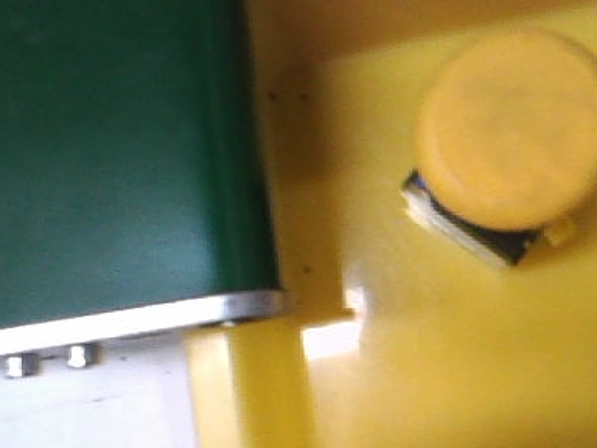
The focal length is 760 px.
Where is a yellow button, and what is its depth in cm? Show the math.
Position in the image: (521, 115)
Endpoints: (479, 225), (555, 34)
Size in the image = √((555 - 479)² + (225 - 34)²) = 206 px
Real size ≈ 3.7 cm
Depth = focal length · real size / size in the image = 760 · 3.7 / 206 = 13.7 cm
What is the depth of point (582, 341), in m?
0.21
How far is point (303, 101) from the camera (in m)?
0.22
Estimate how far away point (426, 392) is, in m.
0.21
